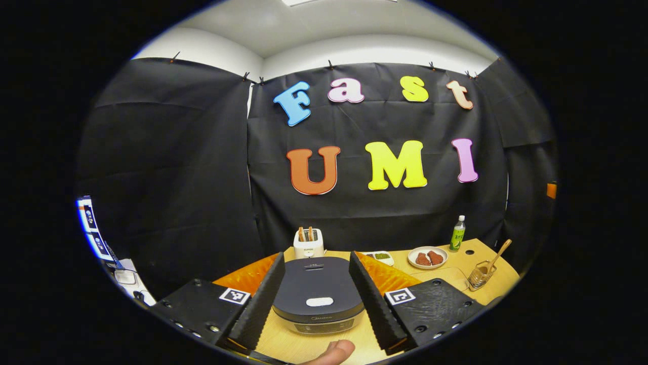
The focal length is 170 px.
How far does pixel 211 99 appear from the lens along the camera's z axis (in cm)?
69.9

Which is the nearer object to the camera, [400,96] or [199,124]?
[199,124]

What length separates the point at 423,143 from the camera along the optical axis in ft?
2.463

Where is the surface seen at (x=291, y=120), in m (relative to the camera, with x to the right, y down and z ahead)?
(-0.201, -0.460, 0.959)

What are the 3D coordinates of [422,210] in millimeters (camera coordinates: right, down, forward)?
(537, 164, 730)

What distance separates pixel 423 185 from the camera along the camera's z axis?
746 millimetres

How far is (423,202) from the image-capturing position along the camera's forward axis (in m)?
0.735

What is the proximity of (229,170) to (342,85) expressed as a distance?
0.953m

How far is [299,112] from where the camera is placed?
952mm

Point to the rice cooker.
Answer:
(318,294)

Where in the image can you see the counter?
(458, 274)

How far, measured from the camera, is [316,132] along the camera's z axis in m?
0.913

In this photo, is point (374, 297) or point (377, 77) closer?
point (374, 297)

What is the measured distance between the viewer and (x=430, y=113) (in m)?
0.728

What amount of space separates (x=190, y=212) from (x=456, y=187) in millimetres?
1448

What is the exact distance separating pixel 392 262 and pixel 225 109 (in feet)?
4.421

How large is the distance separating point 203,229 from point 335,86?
1.273 metres

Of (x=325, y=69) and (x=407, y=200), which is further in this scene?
(x=325, y=69)

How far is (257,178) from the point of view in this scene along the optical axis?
3.081ft
